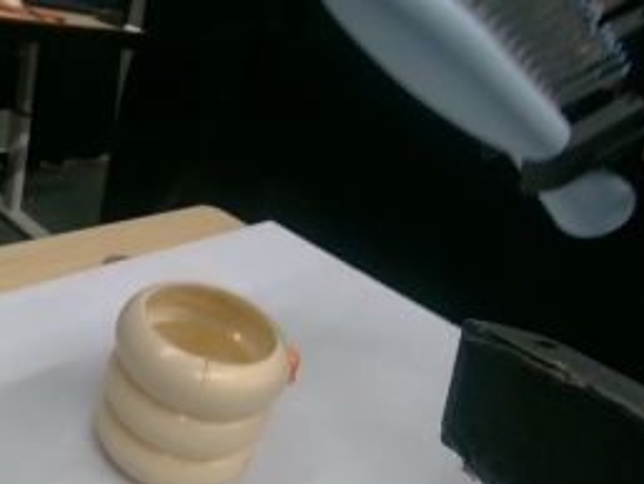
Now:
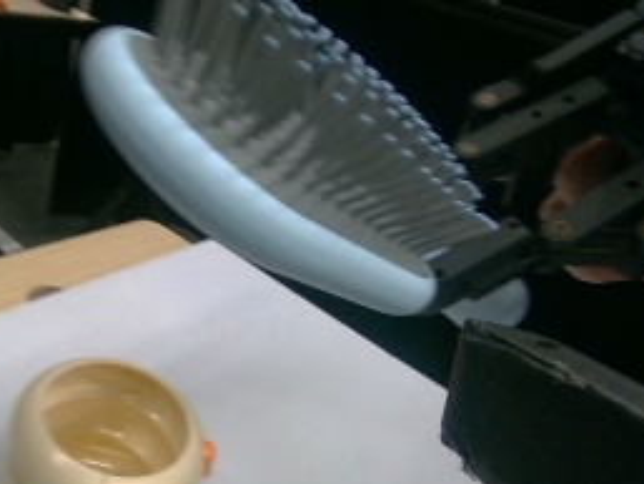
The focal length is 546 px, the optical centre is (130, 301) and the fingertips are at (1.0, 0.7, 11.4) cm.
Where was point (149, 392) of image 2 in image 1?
[236, 315]
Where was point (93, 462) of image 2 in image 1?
[196, 354]
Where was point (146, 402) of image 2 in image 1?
[233, 322]
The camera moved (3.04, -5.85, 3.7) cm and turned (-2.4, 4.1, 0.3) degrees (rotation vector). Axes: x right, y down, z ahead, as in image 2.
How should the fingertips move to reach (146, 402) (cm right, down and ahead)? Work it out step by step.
In image 1: (233, 322)
Lens distortion: small
Without the rotation = (233, 322) rotated by (2.4, -4.1, -0.3) degrees = (193, 299)
Parallax in y = 299 - 402 = -103 px
Pixels from centre = 299 - 301 = -2 px
Depth = (focal length · move down - pixels from centre · move ahead) / parallax = (546 · (-5.85) - (-2) · 3.7) / (-103) = (-3194.1 - (-7.4)) / (-103) = -3186.7 / (-103) = 30.9 cm
Right of the camera = (x - centre x) · depth / focal length = (146 - 130) · 30.9 / 546 = 0.9 cm
Down from the camera = (y - centre y) · depth / focal length = (402 - 301) · 30.9 / 546 = 5.7 cm
Offset = (right, down, depth) - fingertips = (0.9, 5.7, 30.9) - (1.0, 0.7, 11.4) = (-0.1, 5.0, 19.5) cm
Between the fingers? no
